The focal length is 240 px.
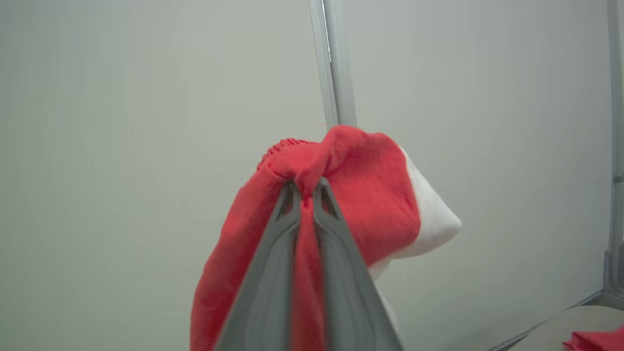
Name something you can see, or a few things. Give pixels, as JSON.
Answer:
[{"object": "red garment", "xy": [370, 195]}]

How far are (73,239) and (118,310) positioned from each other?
15.3 cm

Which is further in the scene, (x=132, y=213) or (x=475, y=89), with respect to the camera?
(x=475, y=89)

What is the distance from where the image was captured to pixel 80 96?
0.39 m

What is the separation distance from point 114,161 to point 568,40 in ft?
3.88

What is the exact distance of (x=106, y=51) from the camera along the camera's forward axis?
40.6cm

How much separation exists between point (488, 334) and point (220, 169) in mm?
866

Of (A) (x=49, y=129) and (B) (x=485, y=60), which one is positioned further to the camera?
(B) (x=485, y=60)

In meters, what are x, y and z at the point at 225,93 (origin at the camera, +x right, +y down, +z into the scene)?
(-0.166, -0.146, 0.460)

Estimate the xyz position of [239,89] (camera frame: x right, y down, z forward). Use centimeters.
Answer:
(-14.3, -15.5, 46.7)

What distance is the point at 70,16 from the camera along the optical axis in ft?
1.27

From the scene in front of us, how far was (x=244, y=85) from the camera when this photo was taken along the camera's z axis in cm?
47.0

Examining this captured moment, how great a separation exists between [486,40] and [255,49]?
0.57m

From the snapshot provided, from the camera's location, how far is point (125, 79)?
16.32 inches

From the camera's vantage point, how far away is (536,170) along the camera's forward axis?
65.7cm

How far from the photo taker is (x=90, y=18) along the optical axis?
0.40 meters

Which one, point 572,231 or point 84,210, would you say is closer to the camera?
point 84,210

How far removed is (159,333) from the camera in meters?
0.45
